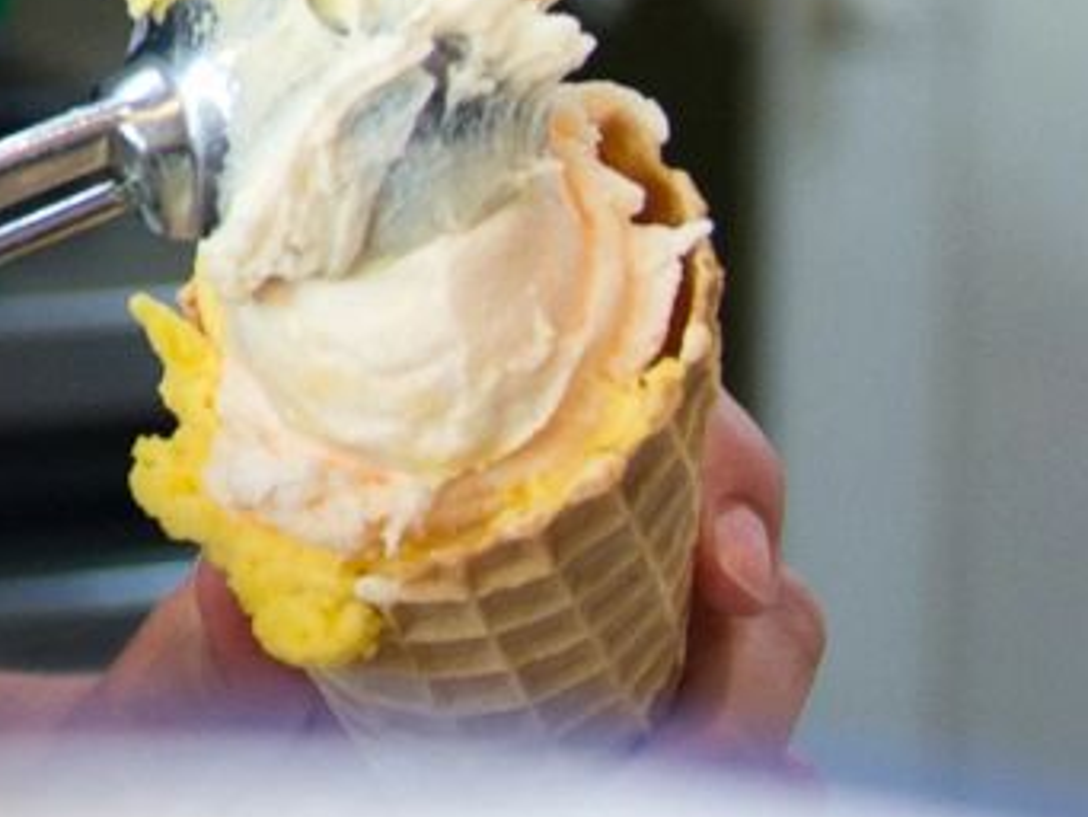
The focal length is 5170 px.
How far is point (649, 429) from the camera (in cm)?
64.4
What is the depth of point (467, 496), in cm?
64.4
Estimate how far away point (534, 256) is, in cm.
63.4
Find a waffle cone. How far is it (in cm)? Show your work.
Location: (566, 569)
Endpoints: (464, 735), (719, 263)
Size in pixels = √((719 - 464)² + (735 - 263)²) = 536 px
Real size ≈ 6.9 cm
Depth = focal length · real size / size in pixels = 5170 · 6.9 / 536 = 66.6 cm
